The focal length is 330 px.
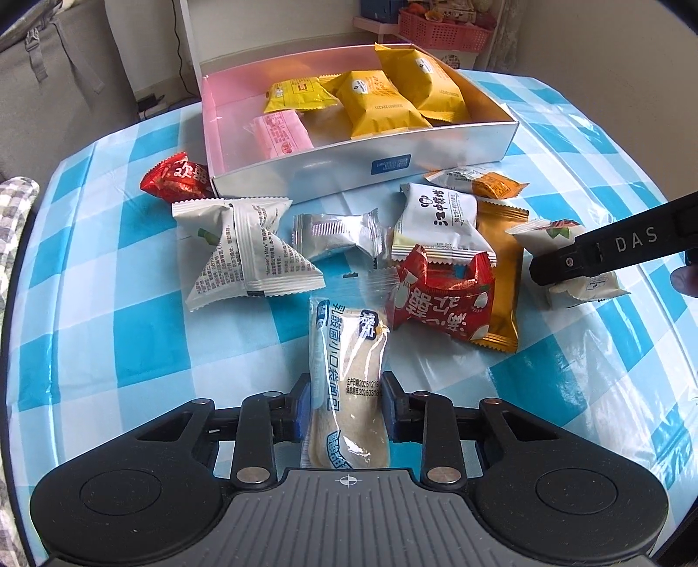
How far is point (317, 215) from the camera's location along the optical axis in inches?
8.03

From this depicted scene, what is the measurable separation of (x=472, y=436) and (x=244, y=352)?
0.439ft

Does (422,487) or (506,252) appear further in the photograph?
(506,252)

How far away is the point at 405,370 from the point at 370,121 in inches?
7.55

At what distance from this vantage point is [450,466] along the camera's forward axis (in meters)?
0.063

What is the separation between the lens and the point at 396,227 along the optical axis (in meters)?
0.196

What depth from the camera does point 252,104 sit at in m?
0.297

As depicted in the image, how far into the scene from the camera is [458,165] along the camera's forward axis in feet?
0.825

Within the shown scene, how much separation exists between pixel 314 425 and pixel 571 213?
27.9cm

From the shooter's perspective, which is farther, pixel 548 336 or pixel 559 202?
pixel 559 202

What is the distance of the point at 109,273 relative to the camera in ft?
0.645

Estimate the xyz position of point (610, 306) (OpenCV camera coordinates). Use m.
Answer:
(0.208, 0.004, 0.198)

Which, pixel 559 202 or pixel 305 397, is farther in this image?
pixel 559 202

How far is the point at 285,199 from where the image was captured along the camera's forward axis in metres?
0.201

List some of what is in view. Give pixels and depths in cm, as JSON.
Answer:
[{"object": "shallow white box", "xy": [358, 175], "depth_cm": 22.4}, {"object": "flat orange-brown sachet", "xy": [502, 279], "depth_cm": 19.0}, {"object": "tabletop", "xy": [109, 305], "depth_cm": 18.5}, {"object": "red packet", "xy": [175, 181], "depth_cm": 19.9}, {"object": "pink packet", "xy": [284, 133], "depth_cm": 22.5}, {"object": "silver foil packet", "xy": [338, 233], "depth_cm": 20.0}]

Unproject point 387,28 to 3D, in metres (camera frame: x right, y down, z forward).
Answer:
(0.132, -0.964, 0.843)

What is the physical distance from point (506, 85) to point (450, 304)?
42.7 cm

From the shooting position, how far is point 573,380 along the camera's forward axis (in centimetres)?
17.1
